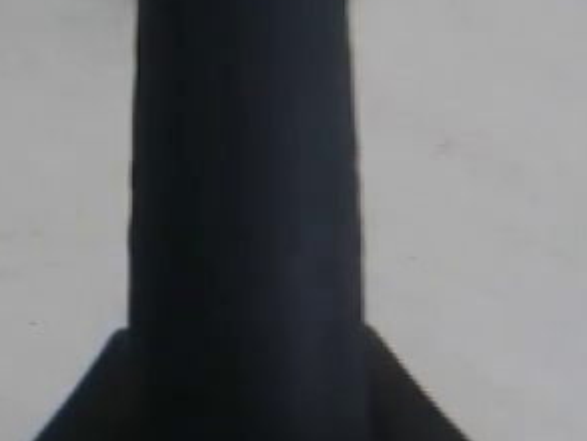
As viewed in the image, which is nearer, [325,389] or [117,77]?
[325,389]

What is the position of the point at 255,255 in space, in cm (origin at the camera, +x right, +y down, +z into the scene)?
(-0.3, 0.3, 7.7)

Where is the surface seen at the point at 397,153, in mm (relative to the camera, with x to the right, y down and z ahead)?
(32, -21, 308)

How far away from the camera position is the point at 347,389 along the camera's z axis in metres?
0.082

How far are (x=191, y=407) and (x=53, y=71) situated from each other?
0.796 ft

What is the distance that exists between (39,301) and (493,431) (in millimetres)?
138

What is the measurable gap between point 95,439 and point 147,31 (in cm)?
3.5

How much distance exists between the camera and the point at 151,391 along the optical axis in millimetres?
80

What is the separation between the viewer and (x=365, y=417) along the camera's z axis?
8.5cm

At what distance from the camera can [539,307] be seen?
0.999ft

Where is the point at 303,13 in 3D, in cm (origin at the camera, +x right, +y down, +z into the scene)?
(0.1, -1.7, 8.1)

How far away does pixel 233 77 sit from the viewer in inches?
3.11

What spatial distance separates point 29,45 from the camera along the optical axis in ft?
0.996

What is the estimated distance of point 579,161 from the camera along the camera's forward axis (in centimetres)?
31.1

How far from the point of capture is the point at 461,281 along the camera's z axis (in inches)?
11.95

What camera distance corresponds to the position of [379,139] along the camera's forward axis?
308 millimetres

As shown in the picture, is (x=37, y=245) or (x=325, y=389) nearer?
(x=325, y=389)

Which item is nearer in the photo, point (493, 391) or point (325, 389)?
point (325, 389)

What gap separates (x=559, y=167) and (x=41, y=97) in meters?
0.162
